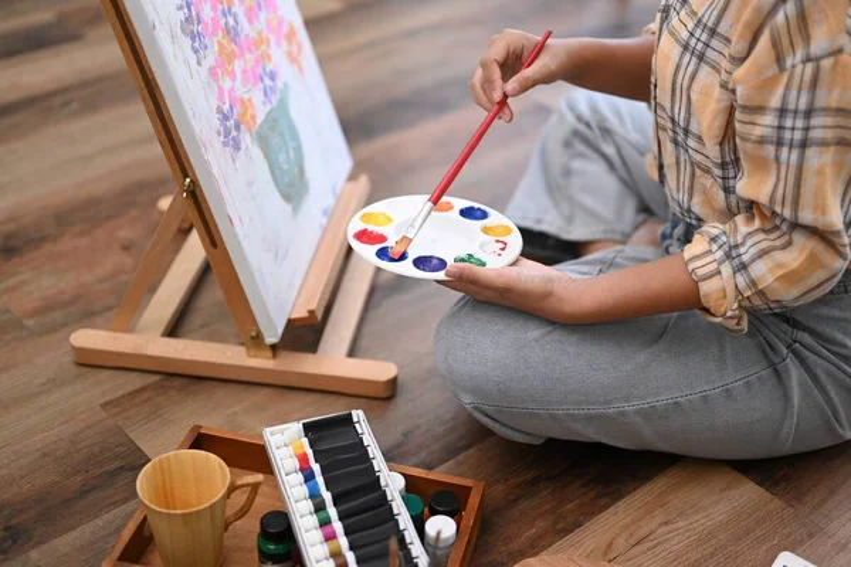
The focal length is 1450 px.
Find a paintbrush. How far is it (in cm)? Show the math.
Pixel: (458, 163)
Edges: (393, 257), (552, 30)
Apparent size = √((552 − 393)² + (257 − 30)²) = 277 px
True size ≈ 26.2 cm
Depth = focal length × true size / apparent size = 1450 × 26.2 / 277 = 137.1 cm
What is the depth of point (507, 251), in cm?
138.5
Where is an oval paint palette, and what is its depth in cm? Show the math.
Pixel: (434, 237)
Edges: (348, 233), (522, 240)
Apparent size = √((522 − 348)² + (240 − 233)²) = 174 px
True size ≈ 16.9 cm
Depth = focal length × true size / apparent size = 1450 × 16.9 / 174 = 140.8 cm
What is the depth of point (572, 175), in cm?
166.1
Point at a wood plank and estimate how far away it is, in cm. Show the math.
Pixel: (233, 363)
Edges: (71, 343), (395, 383)
Apparent size = √((395 − 71)² + (383 − 343)²) = 326 px
True size ≈ 33.9 cm
Depth = focal length × true size / apparent size = 1450 × 33.9 / 326 = 150.8 cm
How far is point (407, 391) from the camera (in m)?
1.522
